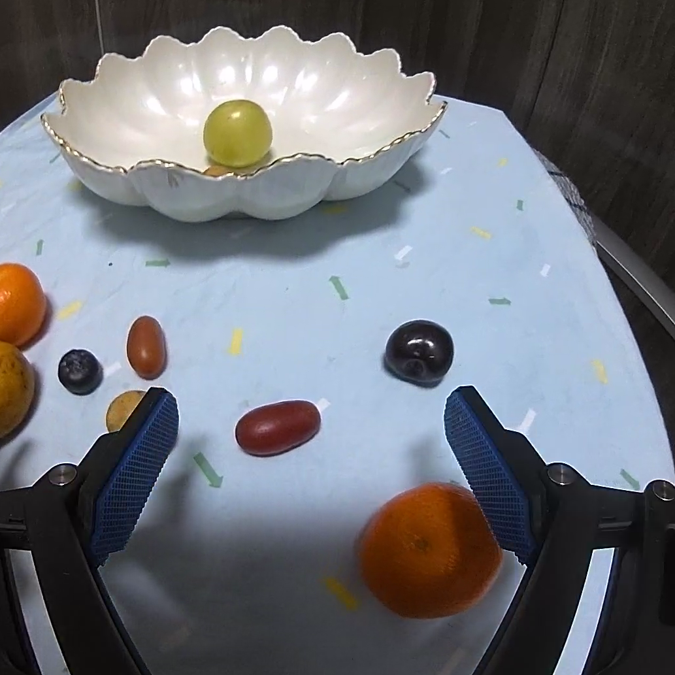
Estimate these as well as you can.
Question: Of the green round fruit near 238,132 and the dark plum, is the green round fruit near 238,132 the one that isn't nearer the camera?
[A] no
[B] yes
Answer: B

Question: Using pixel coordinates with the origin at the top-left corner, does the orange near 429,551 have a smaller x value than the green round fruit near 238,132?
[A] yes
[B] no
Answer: B

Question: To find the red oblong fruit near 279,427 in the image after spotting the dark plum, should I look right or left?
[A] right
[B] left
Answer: B

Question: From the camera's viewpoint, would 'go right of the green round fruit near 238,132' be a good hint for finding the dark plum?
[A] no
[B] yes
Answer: B

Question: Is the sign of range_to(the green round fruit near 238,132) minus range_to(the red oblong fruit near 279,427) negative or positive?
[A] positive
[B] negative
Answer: A

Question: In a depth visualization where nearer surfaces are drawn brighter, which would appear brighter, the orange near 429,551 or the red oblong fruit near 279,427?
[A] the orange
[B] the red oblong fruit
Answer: A

